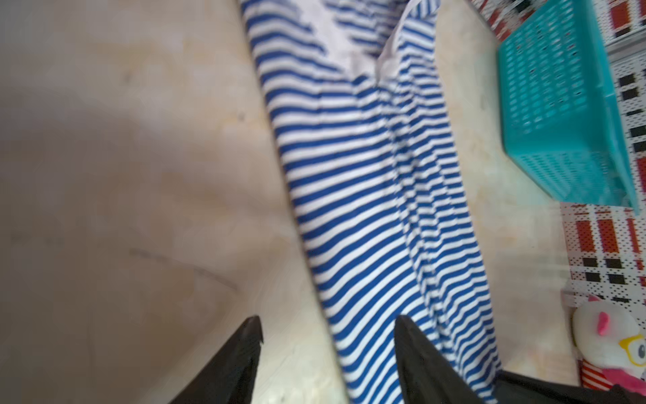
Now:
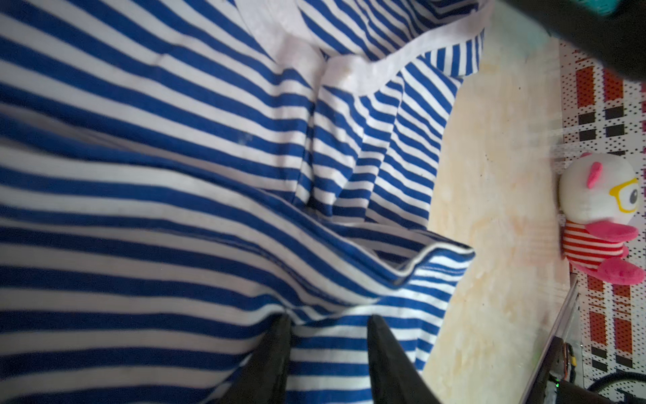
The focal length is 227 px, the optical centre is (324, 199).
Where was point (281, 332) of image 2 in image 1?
moved
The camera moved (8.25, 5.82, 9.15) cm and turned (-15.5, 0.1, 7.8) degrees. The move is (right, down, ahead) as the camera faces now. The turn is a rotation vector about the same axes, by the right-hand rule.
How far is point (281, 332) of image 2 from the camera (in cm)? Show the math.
Match in image 1: it moved, so can't triangulate
Depth ≈ 8.1 cm
